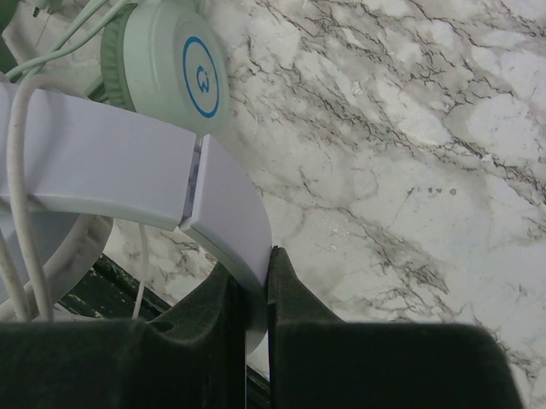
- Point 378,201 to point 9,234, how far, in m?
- 0.288 meters.
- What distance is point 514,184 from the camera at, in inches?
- 12.2 inches.
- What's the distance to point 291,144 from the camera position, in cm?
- 31.3 centimeters.
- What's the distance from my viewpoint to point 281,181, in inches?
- 12.8 inches.
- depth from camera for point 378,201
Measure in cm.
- 32.4 centimeters.
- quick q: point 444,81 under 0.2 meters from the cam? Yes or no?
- No.
